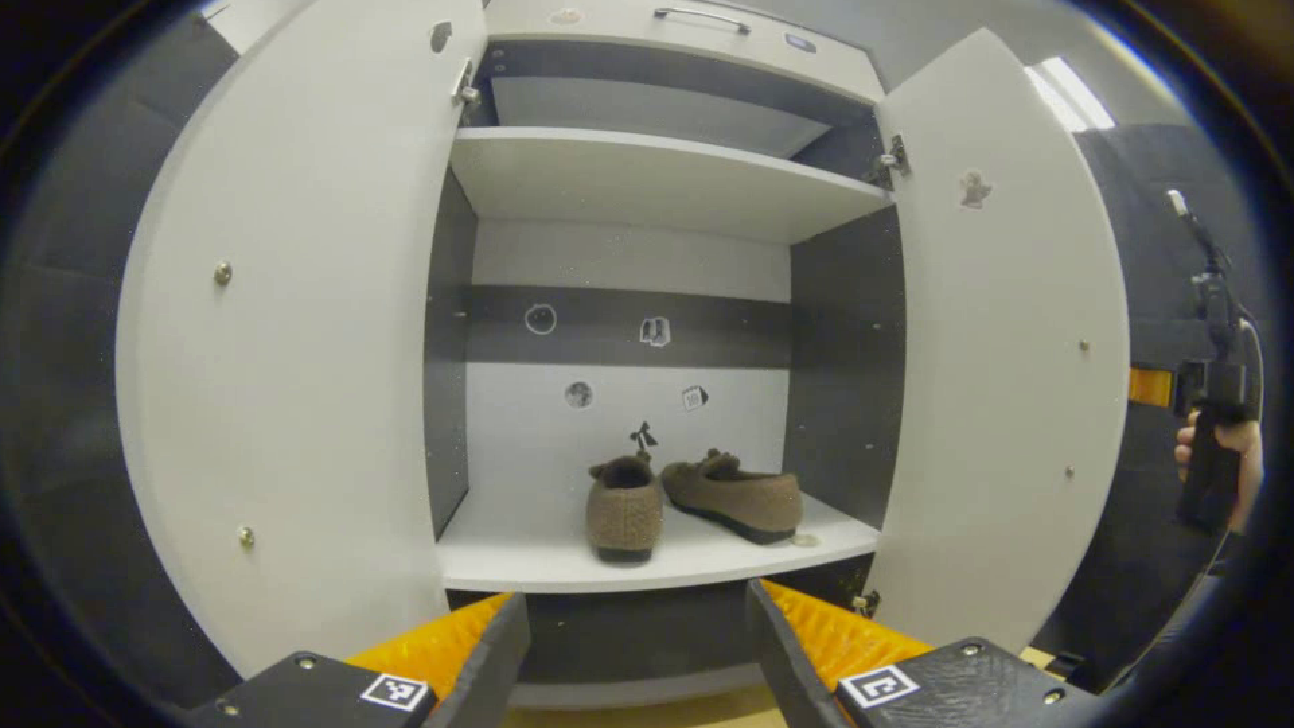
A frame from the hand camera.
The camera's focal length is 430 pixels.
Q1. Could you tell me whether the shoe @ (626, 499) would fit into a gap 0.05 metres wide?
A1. No.

